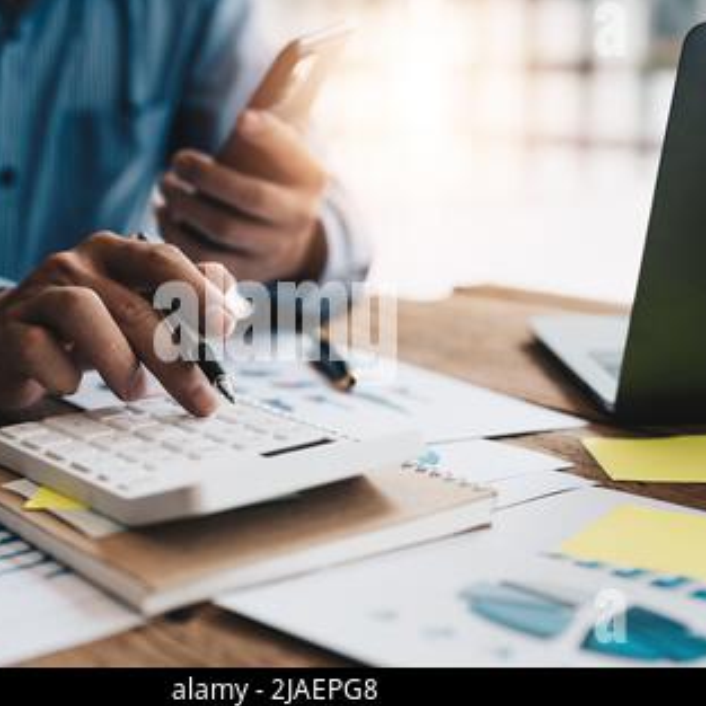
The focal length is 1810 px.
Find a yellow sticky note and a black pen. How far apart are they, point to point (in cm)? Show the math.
Yellow sticky note: pixel (50, 501), depth ≈ 73.6 cm
Black pen: pixel (201, 355), depth ≈ 83.1 cm
Gap in the image plane ≈ 8.3 cm
Depth gap = 83.1 − 73.6 = 9.5 cm
Straight-line distance = √(gap in the image plane² + depth gap²) = √(8.3² + 9.5²) = 12.6 cm
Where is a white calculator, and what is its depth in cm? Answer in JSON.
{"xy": [188, 456], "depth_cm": 73.3}
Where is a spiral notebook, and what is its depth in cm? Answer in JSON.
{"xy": [219, 535], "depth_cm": 69.7}
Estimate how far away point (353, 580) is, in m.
0.69
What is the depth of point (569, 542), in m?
0.74
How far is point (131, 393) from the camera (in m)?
0.84
